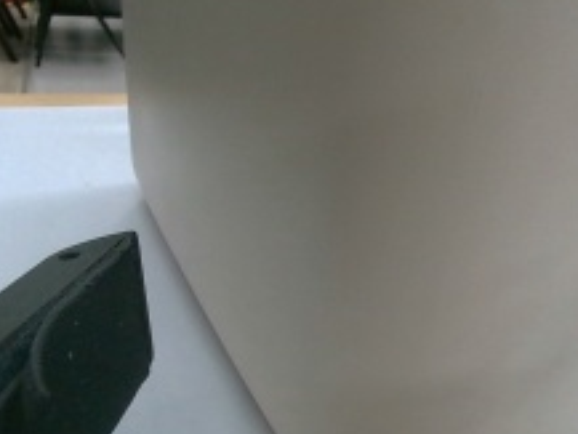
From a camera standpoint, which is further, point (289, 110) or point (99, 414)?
point (289, 110)

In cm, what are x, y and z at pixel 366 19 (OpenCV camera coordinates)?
(1.1, -2.8, 8.4)

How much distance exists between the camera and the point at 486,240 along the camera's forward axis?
9.0 cm

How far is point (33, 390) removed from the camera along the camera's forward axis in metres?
0.07

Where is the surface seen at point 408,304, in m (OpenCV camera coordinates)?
(0.021, 0.015, 0.098)

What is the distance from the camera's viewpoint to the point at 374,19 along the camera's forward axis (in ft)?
0.27

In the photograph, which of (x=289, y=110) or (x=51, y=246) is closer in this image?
(x=289, y=110)

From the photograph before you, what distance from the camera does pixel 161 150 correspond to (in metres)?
0.23

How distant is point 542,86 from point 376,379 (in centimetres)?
6.1

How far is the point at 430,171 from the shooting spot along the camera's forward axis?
0.09m

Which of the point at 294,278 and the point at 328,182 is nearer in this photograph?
the point at 328,182

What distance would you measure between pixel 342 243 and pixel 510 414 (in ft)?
0.18

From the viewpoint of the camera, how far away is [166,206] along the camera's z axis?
23.2cm

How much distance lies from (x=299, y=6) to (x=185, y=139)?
0.312 ft

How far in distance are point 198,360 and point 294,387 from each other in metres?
0.08

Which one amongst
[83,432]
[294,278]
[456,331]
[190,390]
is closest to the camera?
[83,432]

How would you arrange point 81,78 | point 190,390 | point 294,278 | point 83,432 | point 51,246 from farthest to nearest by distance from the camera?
point 81,78 > point 51,246 > point 190,390 > point 294,278 > point 83,432

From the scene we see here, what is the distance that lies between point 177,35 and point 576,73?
0.419ft

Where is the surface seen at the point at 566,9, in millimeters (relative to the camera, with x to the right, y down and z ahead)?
(37, -28, 74)

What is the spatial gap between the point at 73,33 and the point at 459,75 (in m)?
3.18

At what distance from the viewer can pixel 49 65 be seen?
2.47 metres

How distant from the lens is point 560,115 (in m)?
0.08

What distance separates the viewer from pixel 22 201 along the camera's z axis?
290 millimetres
